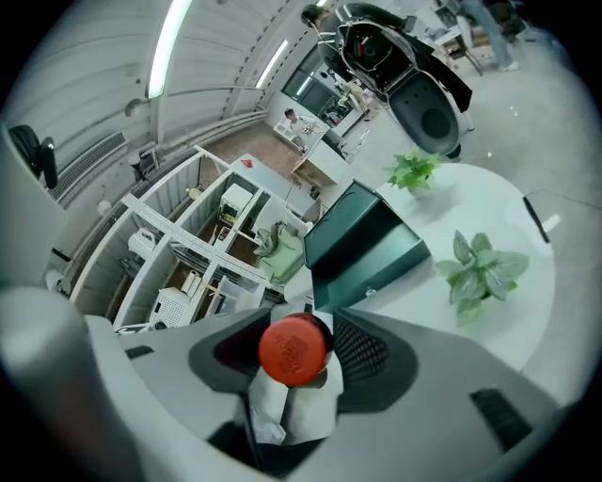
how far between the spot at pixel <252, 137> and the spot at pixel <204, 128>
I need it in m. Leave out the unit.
1.38
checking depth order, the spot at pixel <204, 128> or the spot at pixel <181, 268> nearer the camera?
spot at pixel <181, 268>
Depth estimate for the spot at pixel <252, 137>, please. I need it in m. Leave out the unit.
2.90
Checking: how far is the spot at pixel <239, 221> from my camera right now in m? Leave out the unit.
1.22
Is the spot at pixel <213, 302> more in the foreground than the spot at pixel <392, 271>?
No
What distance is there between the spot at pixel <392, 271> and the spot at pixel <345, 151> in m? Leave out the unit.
3.37
